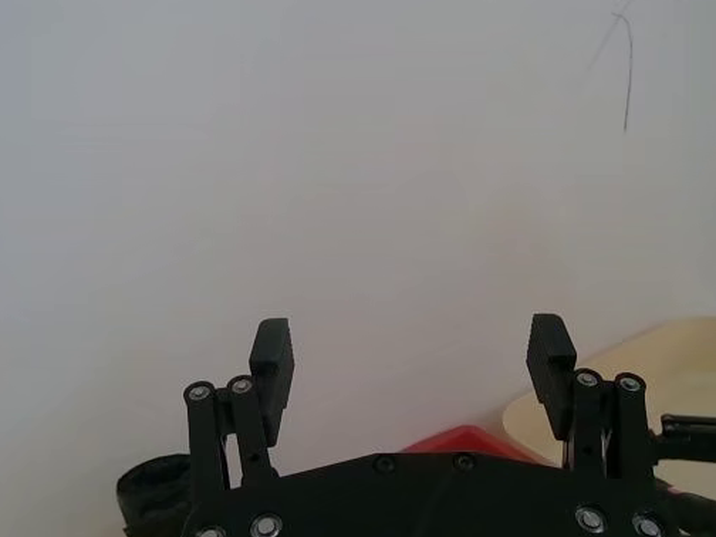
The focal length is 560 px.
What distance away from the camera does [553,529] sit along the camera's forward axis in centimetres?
10.4

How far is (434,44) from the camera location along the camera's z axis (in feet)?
1.303

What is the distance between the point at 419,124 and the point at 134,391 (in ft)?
0.861

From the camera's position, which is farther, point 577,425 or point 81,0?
point 81,0

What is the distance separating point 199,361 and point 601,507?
29.8cm

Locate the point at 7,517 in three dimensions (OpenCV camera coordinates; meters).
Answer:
(-0.193, 0.138, 0.317)

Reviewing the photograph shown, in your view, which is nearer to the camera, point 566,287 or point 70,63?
point 70,63

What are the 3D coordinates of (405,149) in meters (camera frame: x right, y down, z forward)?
(0.035, -0.086, 0.408)

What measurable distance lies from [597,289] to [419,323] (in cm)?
21.9

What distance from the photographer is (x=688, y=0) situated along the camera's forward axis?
0.514m

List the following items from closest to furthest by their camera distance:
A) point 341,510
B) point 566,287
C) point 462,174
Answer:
point 341,510, point 462,174, point 566,287

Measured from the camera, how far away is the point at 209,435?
0.490 ft

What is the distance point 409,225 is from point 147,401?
0.219 m

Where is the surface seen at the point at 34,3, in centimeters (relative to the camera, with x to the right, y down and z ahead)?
(-15.8, -13.0, 28.4)

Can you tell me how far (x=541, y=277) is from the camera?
51.4 centimetres

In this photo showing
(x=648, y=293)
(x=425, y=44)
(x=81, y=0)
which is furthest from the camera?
(x=648, y=293)

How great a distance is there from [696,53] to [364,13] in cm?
37.9

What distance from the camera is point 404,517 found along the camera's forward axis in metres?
0.109

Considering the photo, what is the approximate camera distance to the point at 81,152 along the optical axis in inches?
12.17

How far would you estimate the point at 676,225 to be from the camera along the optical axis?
0.593 m

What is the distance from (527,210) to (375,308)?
0.165 m

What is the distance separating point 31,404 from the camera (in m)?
0.316
